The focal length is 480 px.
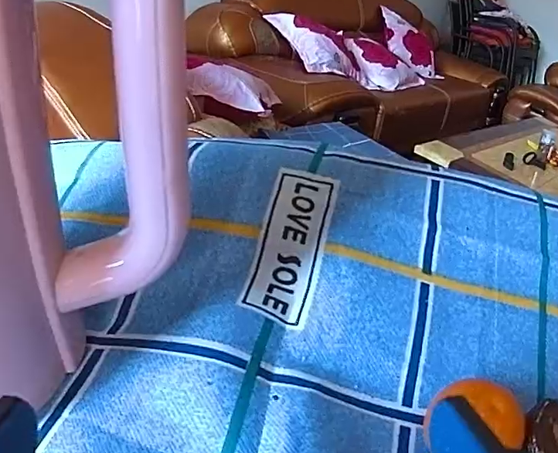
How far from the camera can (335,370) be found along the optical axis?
0.224 meters

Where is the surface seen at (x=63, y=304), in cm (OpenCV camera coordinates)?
(-9.2, 3.2, 18.5)

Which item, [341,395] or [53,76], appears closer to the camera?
[341,395]

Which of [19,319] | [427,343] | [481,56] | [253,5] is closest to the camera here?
[19,319]

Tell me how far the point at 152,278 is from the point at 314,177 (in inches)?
5.31

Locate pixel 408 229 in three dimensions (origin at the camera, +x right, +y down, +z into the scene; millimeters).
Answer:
(76, 1, 271)

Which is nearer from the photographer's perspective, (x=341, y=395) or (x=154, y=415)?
(x=154, y=415)

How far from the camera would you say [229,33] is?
7.052 feet

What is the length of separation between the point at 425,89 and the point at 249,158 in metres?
2.469

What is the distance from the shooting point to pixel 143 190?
6.59 inches

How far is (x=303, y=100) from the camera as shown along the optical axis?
1.822 m

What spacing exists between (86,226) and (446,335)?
0.221 metres

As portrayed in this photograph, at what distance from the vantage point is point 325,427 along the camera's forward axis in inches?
7.43

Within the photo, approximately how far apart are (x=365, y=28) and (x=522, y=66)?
66.89 inches

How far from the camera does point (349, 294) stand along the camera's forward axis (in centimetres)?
24.4

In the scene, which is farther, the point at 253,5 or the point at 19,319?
the point at 253,5

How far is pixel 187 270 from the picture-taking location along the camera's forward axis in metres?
0.256

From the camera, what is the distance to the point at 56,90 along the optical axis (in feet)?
2.660

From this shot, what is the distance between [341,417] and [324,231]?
0.107 m

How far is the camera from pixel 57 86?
0.813m

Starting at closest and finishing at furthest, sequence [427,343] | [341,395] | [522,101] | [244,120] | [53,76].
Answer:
1. [341,395]
2. [427,343]
3. [53,76]
4. [244,120]
5. [522,101]

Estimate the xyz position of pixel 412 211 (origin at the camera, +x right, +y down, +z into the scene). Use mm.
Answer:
(81, -10, 279)

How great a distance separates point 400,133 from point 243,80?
1130 millimetres
